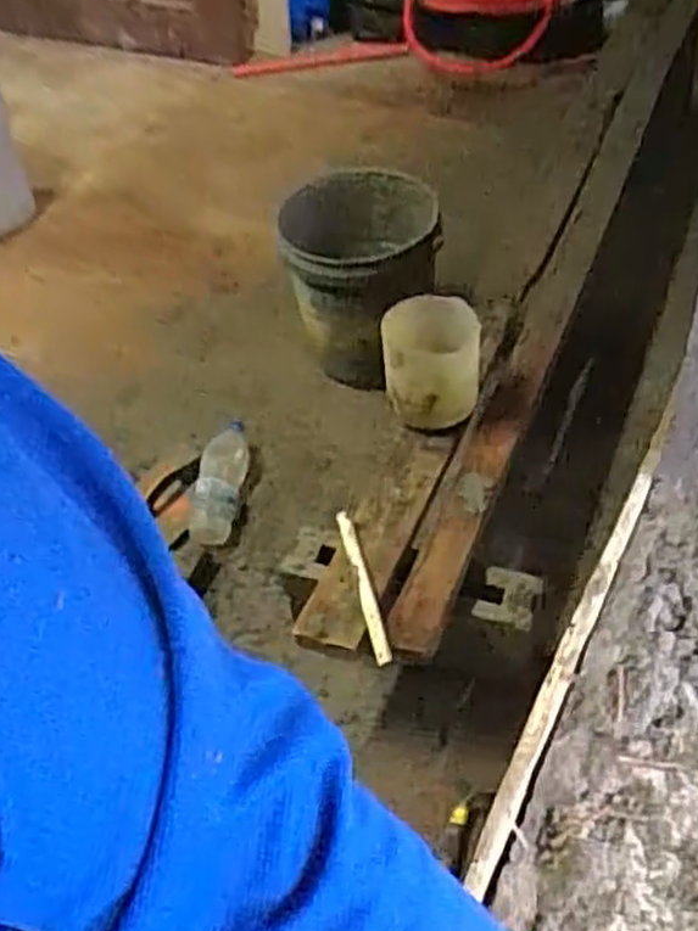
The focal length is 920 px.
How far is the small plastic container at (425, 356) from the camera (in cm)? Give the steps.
Endpoints: (431, 294), (431, 434)
True span ≈ 22.5 cm
Span in the image = 434 - 294 = 140 px
Depth = focal length · true span / span in the image = 920 · 22.5 / 140 = 147.9 cm
